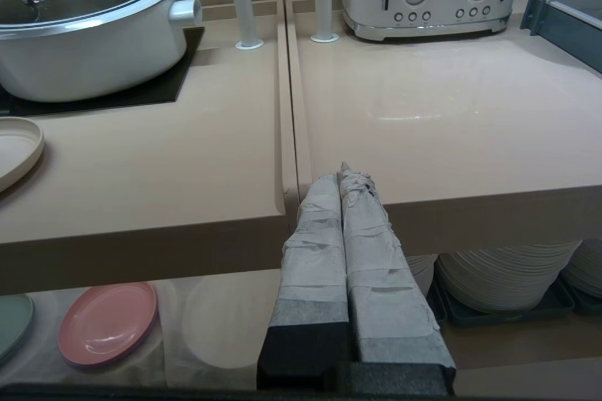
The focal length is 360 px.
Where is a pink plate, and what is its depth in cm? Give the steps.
Location: (108, 319)
Opposite edges: (59, 330), (153, 319)
Size in pixels = √((153 − 59)² + (330 − 319)²) = 95 px
Real size ≈ 18.8 cm
Depth = focal length × real size / size in pixels = 360 × 18.8 / 95 = 71.2 cm
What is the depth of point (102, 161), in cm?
42.7
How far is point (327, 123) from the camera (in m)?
0.46
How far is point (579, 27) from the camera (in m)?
0.54
